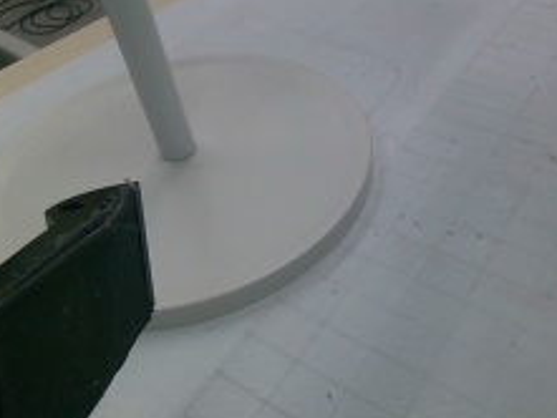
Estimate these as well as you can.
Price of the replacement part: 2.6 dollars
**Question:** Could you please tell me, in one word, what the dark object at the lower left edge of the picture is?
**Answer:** Gripper

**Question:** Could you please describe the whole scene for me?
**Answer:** A round, pale base with an upright pole rests on a light surface marked with a faint grid. A dark gripper finger reaches in from the lower left. Some dark, looping lines that look like cables are visible in the top left corner.

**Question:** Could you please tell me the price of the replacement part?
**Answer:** 2.6 dollars

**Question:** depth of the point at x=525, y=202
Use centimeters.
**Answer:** Roughly 26 cm.

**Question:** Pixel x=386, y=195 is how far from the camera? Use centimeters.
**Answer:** That's 28 cm.

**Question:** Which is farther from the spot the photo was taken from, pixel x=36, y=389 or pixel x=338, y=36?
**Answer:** That's pixel x=338, y=36.

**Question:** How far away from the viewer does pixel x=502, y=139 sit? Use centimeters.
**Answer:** 30 cm, roughly.

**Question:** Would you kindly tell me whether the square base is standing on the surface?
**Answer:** Yes, but the base is round.

